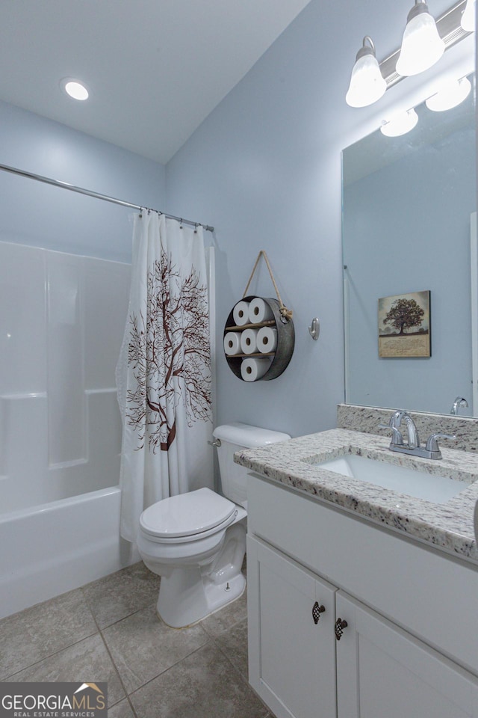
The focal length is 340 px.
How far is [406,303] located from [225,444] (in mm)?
1098

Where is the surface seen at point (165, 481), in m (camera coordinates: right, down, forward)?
(-0.41, 0.68, 1.88)

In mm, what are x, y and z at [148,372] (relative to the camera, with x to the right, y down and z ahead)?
(-485, 74, 1814)

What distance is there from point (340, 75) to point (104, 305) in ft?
6.22

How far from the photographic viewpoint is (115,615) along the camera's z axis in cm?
149

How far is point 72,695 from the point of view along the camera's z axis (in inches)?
44.8

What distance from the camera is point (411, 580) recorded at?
628 mm

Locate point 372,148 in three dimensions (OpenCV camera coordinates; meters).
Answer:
(0.51, -0.80, 1.29)

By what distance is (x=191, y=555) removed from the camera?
1330 millimetres

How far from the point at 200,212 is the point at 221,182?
275mm

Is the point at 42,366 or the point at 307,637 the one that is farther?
the point at 42,366

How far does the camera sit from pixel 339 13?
1412 millimetres

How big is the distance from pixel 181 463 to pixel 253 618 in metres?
0.99

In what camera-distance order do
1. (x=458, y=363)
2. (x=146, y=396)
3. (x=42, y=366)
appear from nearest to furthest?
(x=458, y=363)
(x=146, y=396)
(x=42, y=366)

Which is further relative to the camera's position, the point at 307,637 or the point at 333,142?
the point at 333,142

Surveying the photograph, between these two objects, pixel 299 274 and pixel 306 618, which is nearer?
pixel 306 618

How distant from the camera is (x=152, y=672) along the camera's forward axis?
1214mm

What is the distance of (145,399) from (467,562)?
1530mm

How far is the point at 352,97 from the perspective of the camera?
122cm

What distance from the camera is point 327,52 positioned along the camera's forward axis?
146cm

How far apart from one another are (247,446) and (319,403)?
398 millimetres

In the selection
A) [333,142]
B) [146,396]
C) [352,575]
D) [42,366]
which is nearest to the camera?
[352,575]

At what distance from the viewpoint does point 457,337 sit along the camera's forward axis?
41.8 inches
